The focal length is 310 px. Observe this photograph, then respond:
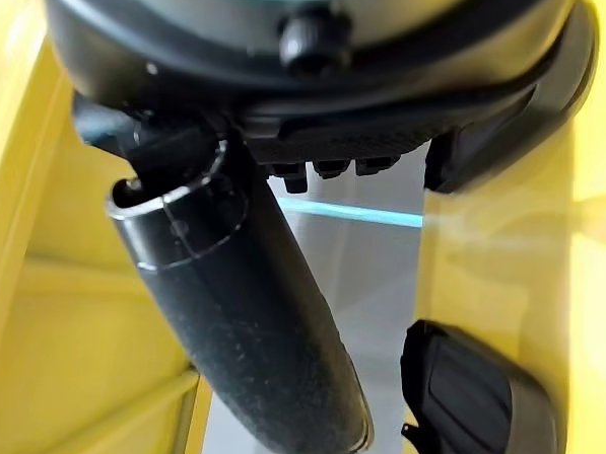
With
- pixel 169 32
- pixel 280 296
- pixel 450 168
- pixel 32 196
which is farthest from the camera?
pixel 450 168

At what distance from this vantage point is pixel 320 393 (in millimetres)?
81

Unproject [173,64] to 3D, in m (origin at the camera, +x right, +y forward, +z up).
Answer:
(-0.020, 0.049, 0.026)

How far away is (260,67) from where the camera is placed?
4.9cm

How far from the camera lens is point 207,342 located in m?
0.067

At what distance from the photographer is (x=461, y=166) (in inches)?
14.26

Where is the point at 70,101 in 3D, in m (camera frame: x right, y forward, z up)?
(-0.158, 0.207, 0.085)

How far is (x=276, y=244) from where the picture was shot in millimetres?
70

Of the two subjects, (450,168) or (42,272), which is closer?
(42,272)

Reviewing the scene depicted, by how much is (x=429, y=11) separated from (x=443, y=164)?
15.48 inches

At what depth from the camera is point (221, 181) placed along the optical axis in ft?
0.197

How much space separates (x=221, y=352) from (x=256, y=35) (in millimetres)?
62

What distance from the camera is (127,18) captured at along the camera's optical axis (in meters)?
0.045

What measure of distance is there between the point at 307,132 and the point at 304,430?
79mm

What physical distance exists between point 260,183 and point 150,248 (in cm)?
2.6

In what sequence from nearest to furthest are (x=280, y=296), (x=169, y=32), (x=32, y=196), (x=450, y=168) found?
(x=169, y=32)
(x=280, y=296)
(x=32, y=196)
(x=450, y=168)

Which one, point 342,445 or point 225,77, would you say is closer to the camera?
point 225,77

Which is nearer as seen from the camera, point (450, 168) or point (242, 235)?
point (242, 235)

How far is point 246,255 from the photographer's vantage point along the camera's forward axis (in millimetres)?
64

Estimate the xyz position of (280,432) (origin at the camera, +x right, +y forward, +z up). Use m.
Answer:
(-0.006, 0.082, -0.057)

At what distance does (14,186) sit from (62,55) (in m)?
0.177

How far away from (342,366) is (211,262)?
52 millimetres

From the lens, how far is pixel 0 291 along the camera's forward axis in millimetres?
169
